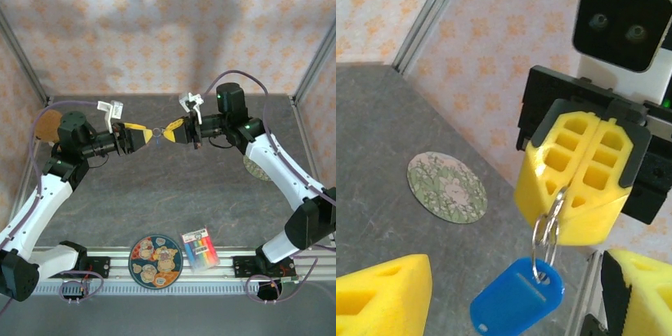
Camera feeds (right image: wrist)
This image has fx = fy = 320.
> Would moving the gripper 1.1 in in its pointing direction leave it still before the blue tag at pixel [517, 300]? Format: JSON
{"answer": false}
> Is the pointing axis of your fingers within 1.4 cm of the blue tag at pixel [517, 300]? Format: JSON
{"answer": false}
